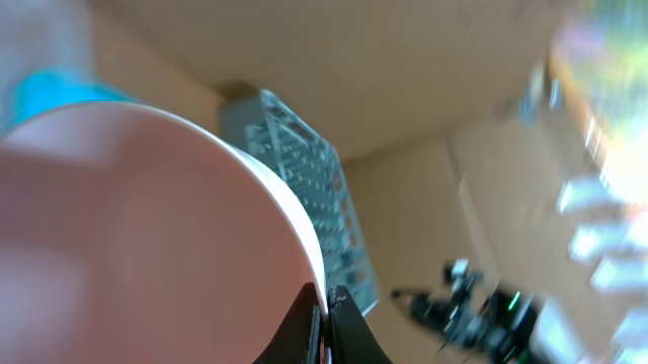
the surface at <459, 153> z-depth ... 1149 millimetres
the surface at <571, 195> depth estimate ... 1042 millimetres
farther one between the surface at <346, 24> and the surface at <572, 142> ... the surface at <572, 142>
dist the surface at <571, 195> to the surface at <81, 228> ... 1275 millimetres
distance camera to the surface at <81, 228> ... 116 millimetres
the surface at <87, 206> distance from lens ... 115 millimetres
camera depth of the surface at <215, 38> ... 539 millimetres
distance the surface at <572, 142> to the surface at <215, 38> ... 1123 millimetres
